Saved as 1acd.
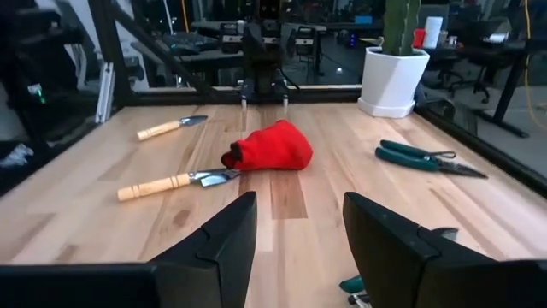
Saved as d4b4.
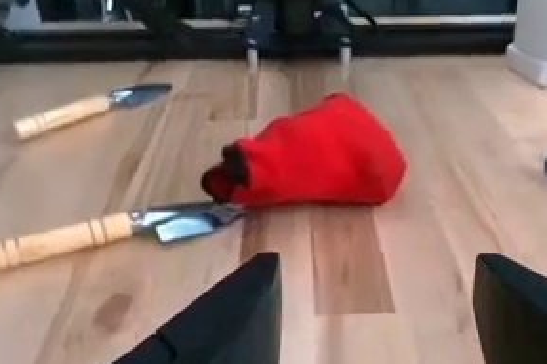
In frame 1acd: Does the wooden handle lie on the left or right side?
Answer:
Left.
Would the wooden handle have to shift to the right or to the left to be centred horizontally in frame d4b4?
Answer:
Right.
